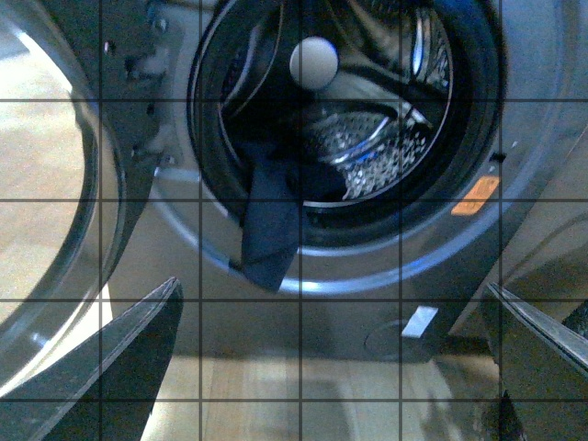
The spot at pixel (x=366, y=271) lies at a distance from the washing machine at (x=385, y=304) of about 0.06 metres.
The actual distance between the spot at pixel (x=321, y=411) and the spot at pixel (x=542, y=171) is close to 0.48 metres.
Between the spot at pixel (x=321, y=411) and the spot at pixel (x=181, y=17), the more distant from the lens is the spot at pixel (x=321, y=411).
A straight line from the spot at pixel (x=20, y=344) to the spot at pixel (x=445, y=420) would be 0.64 metres long.
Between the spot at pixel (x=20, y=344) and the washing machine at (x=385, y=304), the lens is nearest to the spot at pixel (x=20, y=344).
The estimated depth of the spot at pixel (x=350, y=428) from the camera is 0.59 metres.
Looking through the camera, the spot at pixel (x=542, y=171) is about 0.43 metres away.
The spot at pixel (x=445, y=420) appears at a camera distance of 0.63 metres.
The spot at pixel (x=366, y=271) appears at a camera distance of 0.55 metres.
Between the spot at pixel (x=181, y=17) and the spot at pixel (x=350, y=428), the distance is 0.61 metres.
